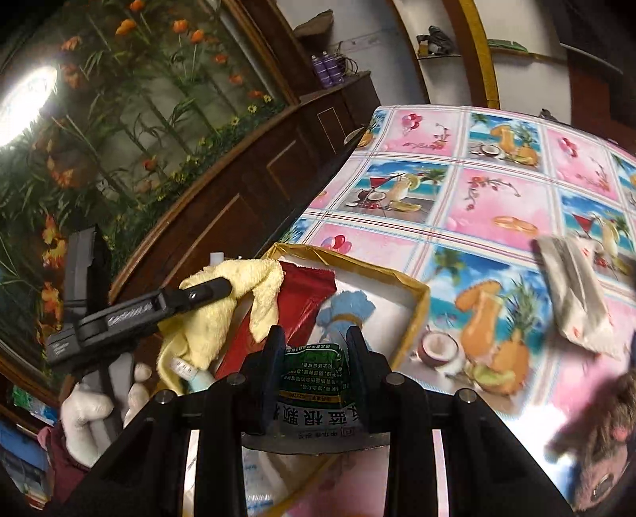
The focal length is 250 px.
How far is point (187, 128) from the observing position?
0.79 metres

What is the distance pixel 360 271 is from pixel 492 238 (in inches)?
5.54

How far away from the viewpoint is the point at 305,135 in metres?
1.14

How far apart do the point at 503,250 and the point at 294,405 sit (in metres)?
0.22

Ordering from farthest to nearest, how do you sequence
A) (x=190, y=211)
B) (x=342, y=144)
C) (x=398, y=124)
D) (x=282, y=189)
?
(x=342, y=144) → (x=282, y=189) → (x=190, y=211) → (x=398, y=124)

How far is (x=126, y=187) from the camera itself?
0.67 metres

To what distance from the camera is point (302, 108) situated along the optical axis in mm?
1053

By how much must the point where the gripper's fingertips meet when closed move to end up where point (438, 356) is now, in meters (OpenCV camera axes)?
(0.092, 0.029, 0.032)

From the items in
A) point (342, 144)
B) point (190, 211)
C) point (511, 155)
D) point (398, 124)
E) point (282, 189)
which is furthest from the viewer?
point (342, 144)

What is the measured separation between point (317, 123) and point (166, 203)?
33.58 inches

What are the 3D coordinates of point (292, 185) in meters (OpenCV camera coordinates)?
(-0.114, -0.423, 1.174)

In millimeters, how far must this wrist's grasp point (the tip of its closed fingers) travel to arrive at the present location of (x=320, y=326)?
82

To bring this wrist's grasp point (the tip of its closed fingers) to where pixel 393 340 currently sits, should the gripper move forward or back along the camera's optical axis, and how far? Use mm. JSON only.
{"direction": "forward", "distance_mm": 54}

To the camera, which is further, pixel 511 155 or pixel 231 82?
pixel 231 82

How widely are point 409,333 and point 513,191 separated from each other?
0.23m

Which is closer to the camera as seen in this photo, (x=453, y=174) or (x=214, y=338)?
(x=214, y=338)

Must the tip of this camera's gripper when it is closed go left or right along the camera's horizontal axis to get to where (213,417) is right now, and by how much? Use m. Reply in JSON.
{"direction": "left", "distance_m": 0.032}

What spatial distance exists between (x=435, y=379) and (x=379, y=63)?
164.0 cm

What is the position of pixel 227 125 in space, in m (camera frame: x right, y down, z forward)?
(-0.385, -0.633, 0.897)

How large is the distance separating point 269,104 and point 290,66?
0.36m

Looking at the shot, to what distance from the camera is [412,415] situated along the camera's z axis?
6.1 cm

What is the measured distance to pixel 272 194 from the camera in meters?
1.09

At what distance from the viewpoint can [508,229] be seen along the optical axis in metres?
0.19

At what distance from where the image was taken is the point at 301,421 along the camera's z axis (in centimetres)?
8.7

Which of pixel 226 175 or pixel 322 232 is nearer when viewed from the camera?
pixel 322 232

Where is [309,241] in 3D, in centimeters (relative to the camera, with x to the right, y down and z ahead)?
(-0.8, -3.4, 30.2)

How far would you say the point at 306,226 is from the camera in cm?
32.4
